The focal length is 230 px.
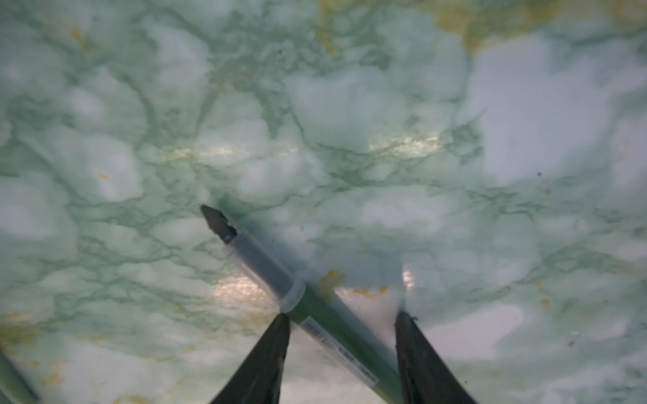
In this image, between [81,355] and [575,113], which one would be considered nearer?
[575,113]

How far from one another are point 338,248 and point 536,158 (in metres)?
0.073

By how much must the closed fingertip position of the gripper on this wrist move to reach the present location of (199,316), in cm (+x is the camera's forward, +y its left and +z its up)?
(0.0, 5.9, 0.3)

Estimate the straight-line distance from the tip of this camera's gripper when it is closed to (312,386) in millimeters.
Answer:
40

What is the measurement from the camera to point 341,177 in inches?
3.02

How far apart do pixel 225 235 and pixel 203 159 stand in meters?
0.025

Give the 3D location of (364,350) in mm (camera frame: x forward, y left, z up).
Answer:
(96, -10, -62)

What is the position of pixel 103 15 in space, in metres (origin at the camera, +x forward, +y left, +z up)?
(0.062, 0.066, 0.047)

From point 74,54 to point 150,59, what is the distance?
0.071 feet

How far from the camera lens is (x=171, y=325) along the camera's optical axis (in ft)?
0.315

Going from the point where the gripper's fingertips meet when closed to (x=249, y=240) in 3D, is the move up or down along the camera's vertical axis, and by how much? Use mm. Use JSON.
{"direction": "up", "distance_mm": 36}

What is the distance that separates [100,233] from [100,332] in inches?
1.84

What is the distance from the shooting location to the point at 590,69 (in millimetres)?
67

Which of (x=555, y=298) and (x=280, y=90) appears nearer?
(x=280, y=90)

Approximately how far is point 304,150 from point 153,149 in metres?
0.049

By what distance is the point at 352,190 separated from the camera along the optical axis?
78mm

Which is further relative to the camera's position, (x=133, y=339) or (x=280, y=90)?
(x=133, y=339)

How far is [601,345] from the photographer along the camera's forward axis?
10.1 cm

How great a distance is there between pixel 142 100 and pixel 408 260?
0.336ft

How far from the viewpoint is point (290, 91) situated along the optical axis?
0.068m

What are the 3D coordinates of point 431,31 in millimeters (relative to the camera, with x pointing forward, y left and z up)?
(64, -25, 44)

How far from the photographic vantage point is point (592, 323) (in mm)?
97

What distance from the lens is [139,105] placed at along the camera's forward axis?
0.069 m

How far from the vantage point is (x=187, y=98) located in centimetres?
6.9

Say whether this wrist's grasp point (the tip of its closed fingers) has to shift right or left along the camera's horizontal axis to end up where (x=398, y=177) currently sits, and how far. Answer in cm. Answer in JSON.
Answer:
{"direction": "right", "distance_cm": 2.0}
